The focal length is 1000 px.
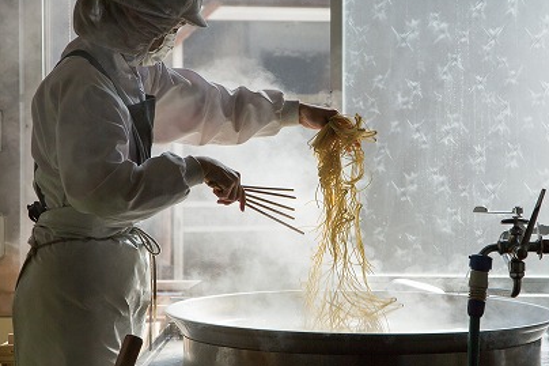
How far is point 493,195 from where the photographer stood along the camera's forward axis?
401 centimetres

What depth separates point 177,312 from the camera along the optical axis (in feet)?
8.34

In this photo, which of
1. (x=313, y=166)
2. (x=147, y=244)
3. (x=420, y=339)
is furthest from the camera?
(x=313, y=166)

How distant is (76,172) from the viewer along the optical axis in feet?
7.46

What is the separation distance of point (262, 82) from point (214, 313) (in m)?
1.51

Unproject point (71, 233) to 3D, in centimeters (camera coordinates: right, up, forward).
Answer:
(-49, -12, 246)

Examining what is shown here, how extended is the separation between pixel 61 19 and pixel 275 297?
1735 millimetres

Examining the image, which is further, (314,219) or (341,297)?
(314,219)

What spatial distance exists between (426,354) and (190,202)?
2078 mm

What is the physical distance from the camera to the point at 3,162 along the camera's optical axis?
4100 millimetres

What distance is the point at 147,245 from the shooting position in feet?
8.55

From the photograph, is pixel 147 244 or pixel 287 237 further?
pixel 287 237

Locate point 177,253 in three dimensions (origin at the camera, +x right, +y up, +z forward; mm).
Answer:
(-399, -290, 4148)

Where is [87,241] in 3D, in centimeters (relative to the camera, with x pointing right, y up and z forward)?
(-45, -14, 245)

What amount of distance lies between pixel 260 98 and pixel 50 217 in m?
0.71

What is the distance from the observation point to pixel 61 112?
92.0 inches

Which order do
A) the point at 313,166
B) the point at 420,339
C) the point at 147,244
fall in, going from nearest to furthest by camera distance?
the point at 420,339, the point at 147,244, the point at 313,166

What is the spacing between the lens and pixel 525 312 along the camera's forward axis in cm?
273

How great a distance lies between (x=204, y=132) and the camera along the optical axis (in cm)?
289

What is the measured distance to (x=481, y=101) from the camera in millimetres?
3986

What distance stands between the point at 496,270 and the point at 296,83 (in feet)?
3.68

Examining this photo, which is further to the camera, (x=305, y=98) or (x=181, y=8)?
(x=305, y=98)

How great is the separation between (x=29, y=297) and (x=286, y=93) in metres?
1.85
